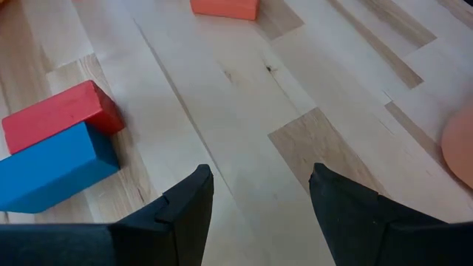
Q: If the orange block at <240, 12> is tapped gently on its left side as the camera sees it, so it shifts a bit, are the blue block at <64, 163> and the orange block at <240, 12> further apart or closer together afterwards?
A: further apart
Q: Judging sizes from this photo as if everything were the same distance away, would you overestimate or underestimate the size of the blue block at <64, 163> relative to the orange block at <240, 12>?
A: overestimate
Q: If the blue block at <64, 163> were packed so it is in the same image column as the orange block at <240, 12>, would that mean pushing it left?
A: no
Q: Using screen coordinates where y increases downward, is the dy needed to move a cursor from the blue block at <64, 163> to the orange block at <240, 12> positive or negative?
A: negative
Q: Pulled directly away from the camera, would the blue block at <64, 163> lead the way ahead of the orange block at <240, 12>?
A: no
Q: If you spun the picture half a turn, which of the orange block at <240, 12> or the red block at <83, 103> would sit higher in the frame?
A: the red block
